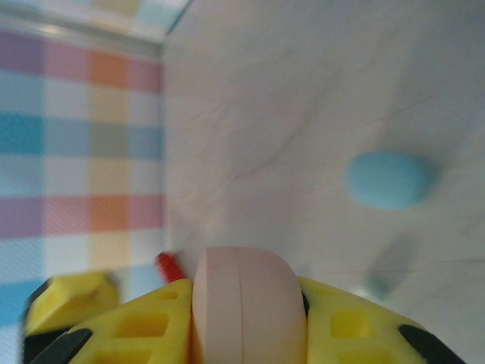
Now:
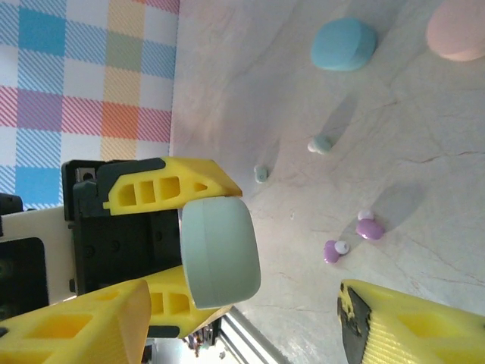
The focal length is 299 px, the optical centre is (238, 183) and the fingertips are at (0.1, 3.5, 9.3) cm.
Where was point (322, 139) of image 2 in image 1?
[372, 279]
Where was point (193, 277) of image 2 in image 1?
out of view
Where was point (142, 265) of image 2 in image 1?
out of view
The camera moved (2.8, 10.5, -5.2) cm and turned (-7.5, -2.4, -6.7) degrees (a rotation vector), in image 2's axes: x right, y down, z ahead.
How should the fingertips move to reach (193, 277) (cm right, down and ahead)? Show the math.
Same point in image 1: out of view, so can't triangulate
Depth ≈ 10.5 cm
Right of the camera = (x - centre x) * depth / focal length = (193 - 238) * 10.5 / 299 = -1.6 cm
Down from the camera = (y - centre y) * depth / focal length = (277 - 183) * 10.5 / 299 = 3.3 cm
From the fingertips = (right, down, depth) - fingertips = (-1.6, 3.3, 10.5) - (0.1, 3.5, 9.3) = (-1.7, -0.2, 1.2) cm
Is that point where the fingertips would close? maybe
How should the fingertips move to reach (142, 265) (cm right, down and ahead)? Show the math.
Same point in image 1: out of view, so can't triangulate
Depth ≈ 18.7 cm
Right of the camera = (x - centre x) * depth / focal length = (142 - 238) * 18.7 / 299 = -6.0 cm
Down from the camera = (y - centre y) * depth / focal length = (265 - 183) * 18.7 / 299 = 5.1 cm
From the fingertips = (right, down, depth) - fingertips = (-6.0, 5.1, 18.7) - (0.1, 3.5, 9.3) = (-6.1, 1.6, 9.4) cm
Is that point where the fingertips would close? no
